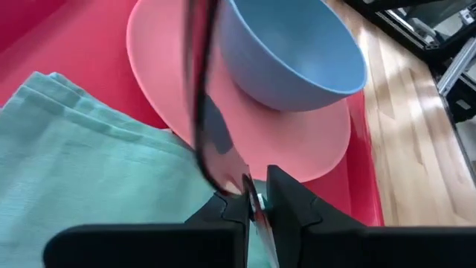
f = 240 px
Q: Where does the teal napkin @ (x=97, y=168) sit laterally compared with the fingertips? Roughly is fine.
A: Left: 10 cm.
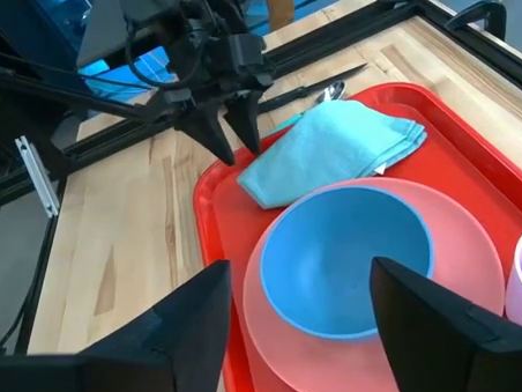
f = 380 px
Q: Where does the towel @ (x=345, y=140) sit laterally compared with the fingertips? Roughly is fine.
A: Right: 9 cm.
